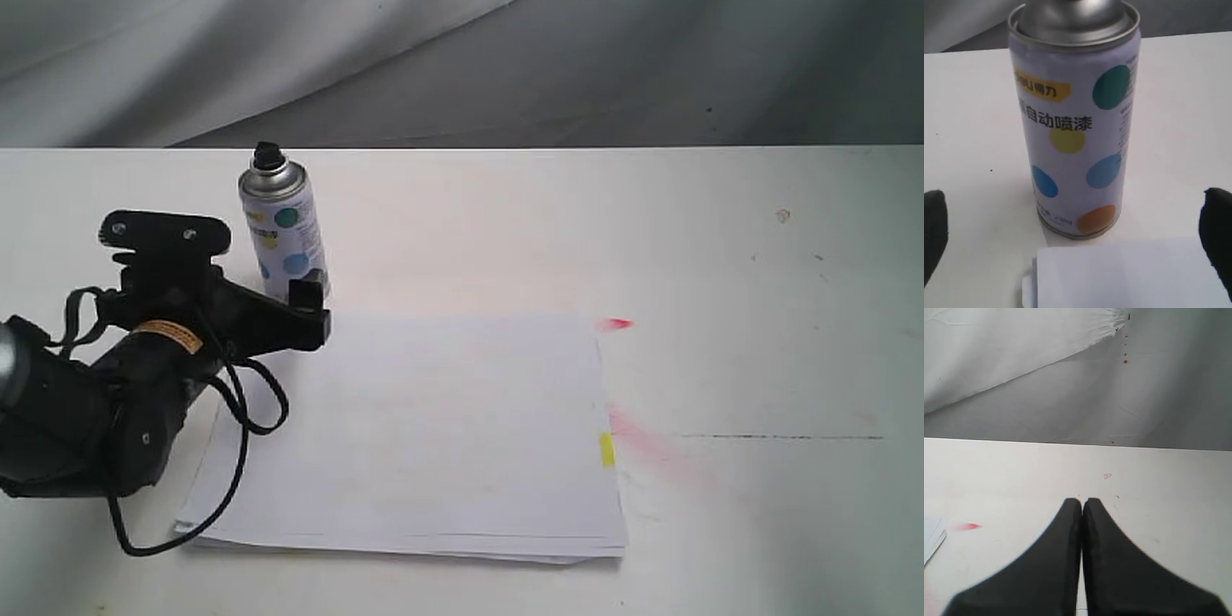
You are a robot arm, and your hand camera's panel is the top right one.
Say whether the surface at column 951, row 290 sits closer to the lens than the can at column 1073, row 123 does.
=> No.
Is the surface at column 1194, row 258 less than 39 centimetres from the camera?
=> Yes.
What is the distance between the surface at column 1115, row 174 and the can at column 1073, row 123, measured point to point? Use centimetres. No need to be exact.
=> 5
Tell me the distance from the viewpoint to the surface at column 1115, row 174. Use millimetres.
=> 174
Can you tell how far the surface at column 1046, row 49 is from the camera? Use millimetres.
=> 119
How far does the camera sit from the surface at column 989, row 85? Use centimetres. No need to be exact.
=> 34
